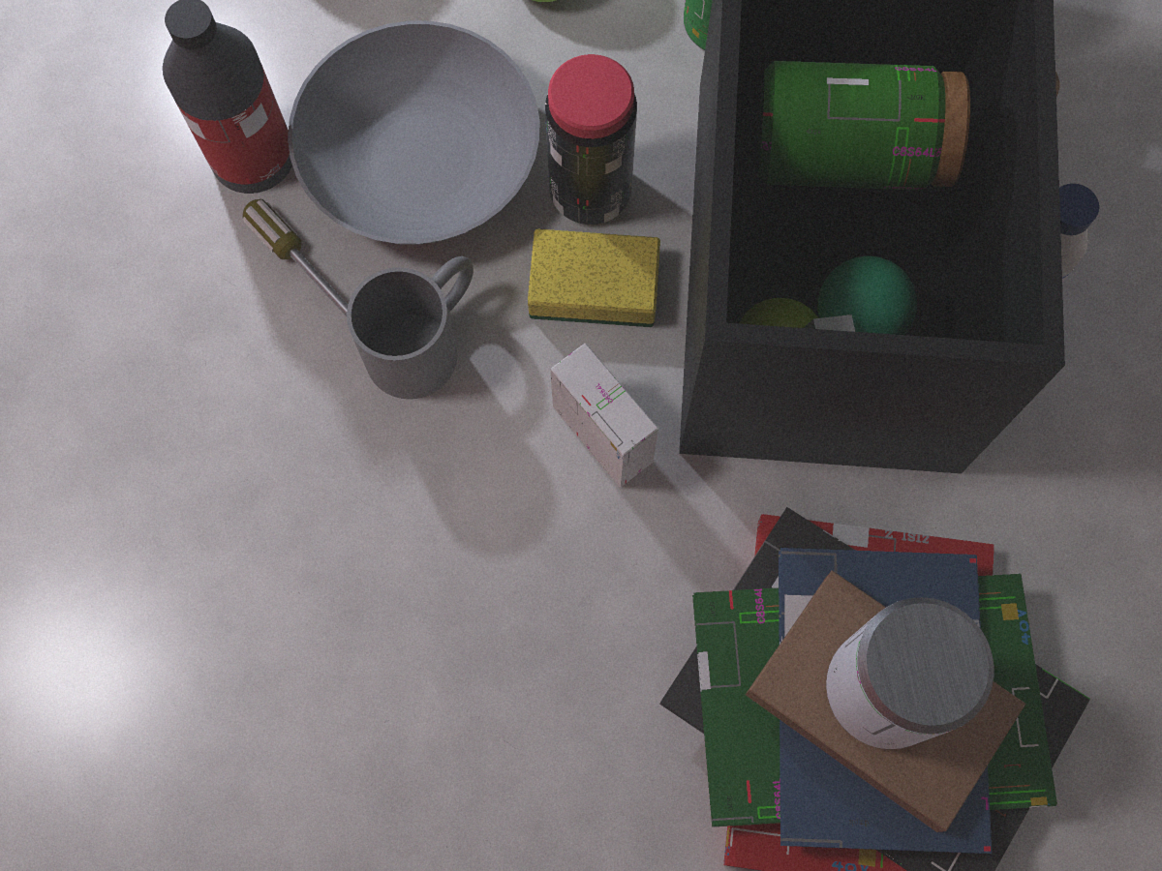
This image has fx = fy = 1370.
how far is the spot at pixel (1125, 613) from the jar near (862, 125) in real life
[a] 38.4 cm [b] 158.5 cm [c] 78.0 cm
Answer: [a] 38.4 cm
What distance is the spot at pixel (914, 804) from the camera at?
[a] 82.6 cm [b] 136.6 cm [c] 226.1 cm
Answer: [a] 82.6 cm
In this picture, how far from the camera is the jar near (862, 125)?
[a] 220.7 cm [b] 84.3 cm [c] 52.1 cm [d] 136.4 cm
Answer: [b] 84.3 cm
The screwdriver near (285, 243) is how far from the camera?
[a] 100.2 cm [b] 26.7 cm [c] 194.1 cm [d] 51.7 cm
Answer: [a] 100.2 cm
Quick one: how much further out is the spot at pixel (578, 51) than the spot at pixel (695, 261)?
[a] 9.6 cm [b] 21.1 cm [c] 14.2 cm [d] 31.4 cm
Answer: [c] 14.2 cm
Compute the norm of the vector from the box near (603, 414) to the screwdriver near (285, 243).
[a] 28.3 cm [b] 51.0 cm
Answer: [a] 28.3 cm
